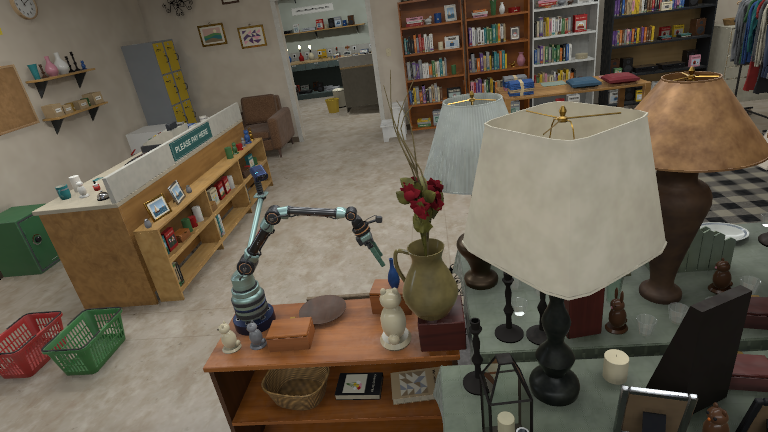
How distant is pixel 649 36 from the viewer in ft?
20.648

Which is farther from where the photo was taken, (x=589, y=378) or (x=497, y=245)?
(x=589, y=378)

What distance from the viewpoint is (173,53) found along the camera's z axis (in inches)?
268.32

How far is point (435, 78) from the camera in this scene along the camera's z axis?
668.7 cm

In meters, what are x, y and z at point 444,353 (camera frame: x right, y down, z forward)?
(0.223, 0.507, 1.702)

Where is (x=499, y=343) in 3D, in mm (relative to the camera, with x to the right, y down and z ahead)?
(404, 445, 1612)

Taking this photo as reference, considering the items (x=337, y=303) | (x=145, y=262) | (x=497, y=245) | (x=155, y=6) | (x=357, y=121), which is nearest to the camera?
(x=497, y=245)

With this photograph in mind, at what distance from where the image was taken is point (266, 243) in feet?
14.077

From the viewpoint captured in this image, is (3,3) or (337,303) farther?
(3,3)

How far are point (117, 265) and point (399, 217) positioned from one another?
2378mm

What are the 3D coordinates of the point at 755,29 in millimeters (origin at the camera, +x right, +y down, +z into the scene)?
(4049, -2033, 5028)

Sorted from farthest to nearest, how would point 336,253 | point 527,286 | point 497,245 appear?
point 336,253, point 527,286, point 497,245

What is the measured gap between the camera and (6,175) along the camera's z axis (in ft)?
14.749

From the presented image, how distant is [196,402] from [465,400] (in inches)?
71.29

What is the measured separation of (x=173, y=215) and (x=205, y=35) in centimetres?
448.3

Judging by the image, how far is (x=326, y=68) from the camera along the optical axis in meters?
11.388

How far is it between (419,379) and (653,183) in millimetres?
1295

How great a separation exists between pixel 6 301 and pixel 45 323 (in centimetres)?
108.4

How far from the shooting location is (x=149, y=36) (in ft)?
23.031

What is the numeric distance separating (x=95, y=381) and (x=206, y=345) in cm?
66.5

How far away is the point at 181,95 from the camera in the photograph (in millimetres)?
6933

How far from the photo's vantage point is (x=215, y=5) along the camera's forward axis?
6.765 meters

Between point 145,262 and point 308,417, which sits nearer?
point 308,417
